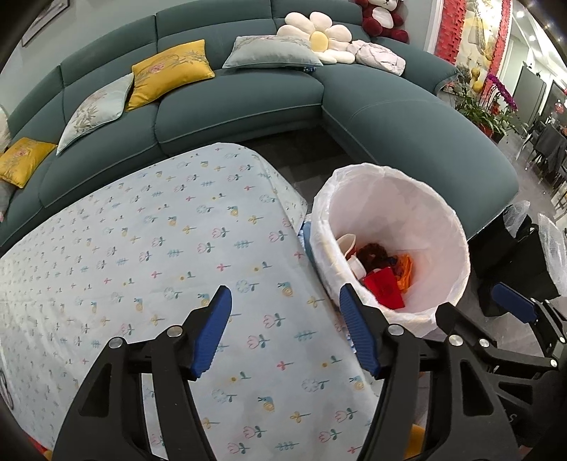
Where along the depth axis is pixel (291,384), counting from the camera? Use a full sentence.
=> Pixel (291,384) appears at a camera distance of 185 mm.
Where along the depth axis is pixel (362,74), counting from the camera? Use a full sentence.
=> Pixel (362,74) appears at a camera distance of 813 mm.
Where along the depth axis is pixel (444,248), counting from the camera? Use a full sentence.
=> Pixel (444,248) appears at a camera distance of 294 mm.
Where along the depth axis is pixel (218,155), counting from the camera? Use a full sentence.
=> Pixel (218,155) appears at a camera distance of 387 mm.
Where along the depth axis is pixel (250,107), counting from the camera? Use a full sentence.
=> Pixel (250,107) appears at a camera distance of 720 mm.
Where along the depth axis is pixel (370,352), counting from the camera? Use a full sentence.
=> Pixel (370,352) appears at a camera distance of 70 mm.
